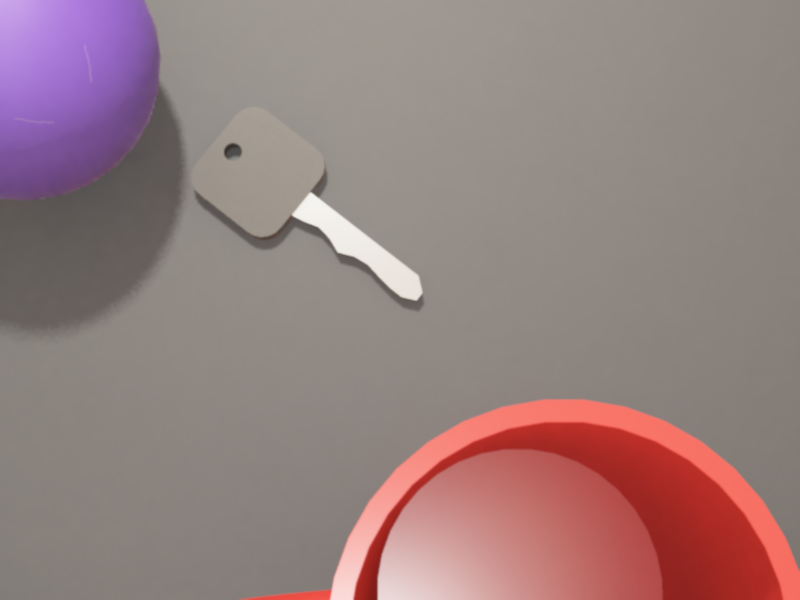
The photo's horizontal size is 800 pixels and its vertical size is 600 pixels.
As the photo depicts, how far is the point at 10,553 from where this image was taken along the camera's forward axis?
28.2 cm

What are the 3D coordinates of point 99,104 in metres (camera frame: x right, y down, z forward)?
(-0.057, -0.037, 0.253)

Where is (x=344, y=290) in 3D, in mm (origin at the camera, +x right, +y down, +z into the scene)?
(-12, -2, 289)

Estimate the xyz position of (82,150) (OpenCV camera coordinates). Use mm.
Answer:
(-62, -29, 256)

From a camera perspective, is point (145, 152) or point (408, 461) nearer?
point (408, 461)

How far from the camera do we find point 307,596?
254mm

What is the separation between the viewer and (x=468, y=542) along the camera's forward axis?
276 mm

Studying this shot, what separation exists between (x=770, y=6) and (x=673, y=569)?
0.128 meters

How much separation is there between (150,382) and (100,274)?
0.027 metres

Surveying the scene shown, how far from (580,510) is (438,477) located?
31mm

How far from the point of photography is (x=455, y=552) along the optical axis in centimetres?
27.6

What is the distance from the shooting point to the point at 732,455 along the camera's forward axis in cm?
28.2

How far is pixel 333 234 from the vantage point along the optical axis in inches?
11.34

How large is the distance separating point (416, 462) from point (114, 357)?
0.410 ft

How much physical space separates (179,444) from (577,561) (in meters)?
0.088

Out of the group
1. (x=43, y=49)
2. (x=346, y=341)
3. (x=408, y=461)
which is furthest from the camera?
(x=346, y=341)

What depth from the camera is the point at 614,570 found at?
27.5 cm

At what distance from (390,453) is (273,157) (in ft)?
0.228

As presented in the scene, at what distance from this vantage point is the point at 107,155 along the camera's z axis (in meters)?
0.263

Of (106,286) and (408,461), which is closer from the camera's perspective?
(408,461)

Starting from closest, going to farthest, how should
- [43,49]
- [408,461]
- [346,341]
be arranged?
[408,461], [43,49], [346,341]

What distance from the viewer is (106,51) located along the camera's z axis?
0.251 meters
